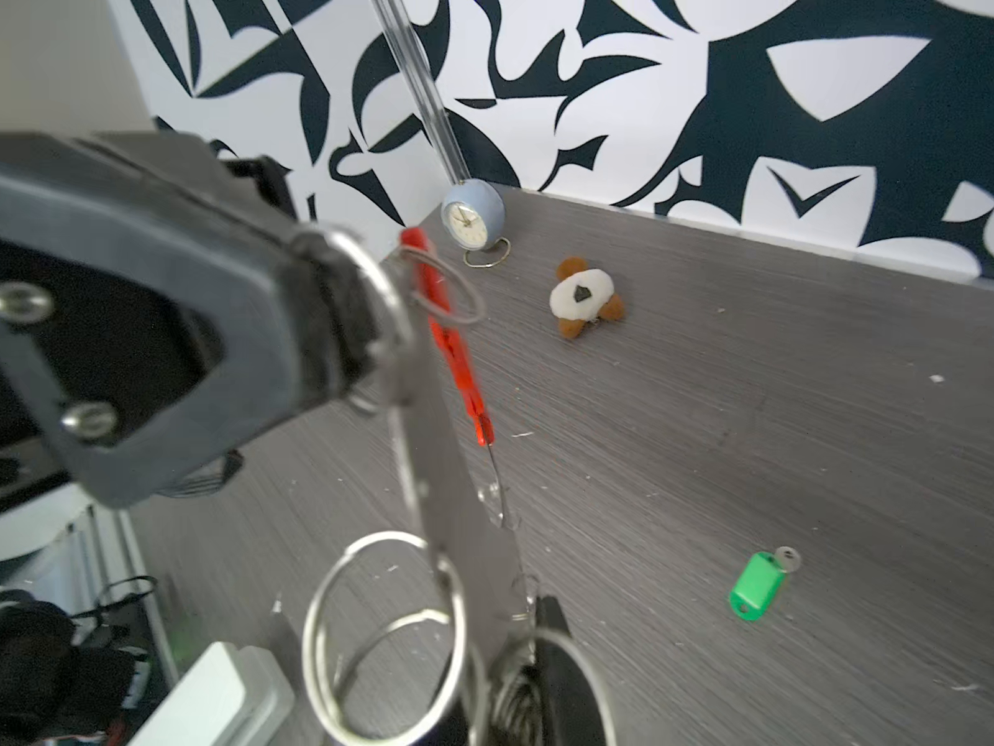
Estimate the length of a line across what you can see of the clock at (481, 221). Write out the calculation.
True size ≈ 8.9 cm
Edges: (451, 237), (504, 210)
Apparent size = √((504 − 451)² + (237 − 210)²) = 59 px
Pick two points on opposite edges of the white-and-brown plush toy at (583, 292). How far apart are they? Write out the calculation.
True size ≈ 7.6 cm
Edges: (549, 306), (612, 281)
Apparent size = √((612 − 549)² + (306 − 281)²) = 68 px
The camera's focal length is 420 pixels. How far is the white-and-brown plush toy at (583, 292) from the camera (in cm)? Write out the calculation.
Distance from the camera = focal length × true size / apparent size = 420 × 7.6 / 68 = 46.9 cm
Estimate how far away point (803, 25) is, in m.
0.366
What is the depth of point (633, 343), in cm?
45.9
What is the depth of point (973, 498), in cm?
29.3
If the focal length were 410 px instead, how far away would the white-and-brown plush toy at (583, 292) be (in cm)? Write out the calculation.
Distance from the camera = focal length × true size / apparent size = 410 × 7.6 / 68 = 45.8 cm
